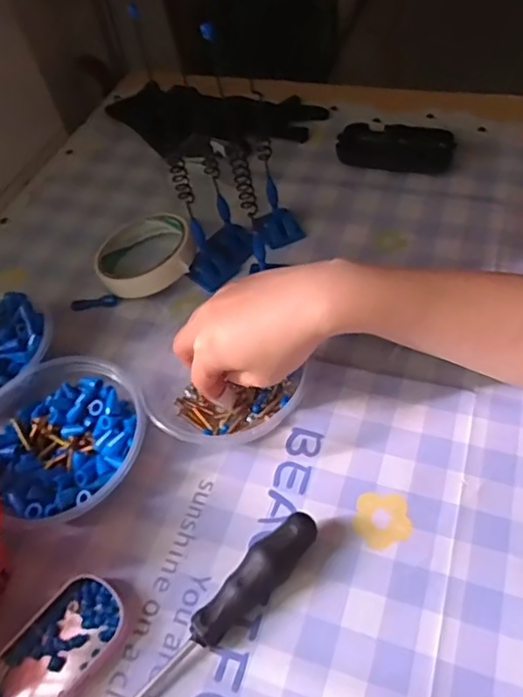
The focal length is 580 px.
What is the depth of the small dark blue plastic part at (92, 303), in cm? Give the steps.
Edges: (70, 306), (119, 299)
True size ≈ 4.3 cm
Apparent size = sqrt((119 - 70)^2 + (306 - 299)^2) = 49 px
Distance from the camera = focal length * true size / apparent size = 580 * 4.3 / 49 = 50.9 cm
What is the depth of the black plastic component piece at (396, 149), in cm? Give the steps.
Edges: (335, 146), (456, 151)
True size ≈ 11.9 cm
Apparent size = sqrt((456 - 335)^2 + (151 - 146)^2) = 121 px
Distance from the camera = focal length * true size / apparent size = 580 * 11.9 / 121 = 57.0 cm
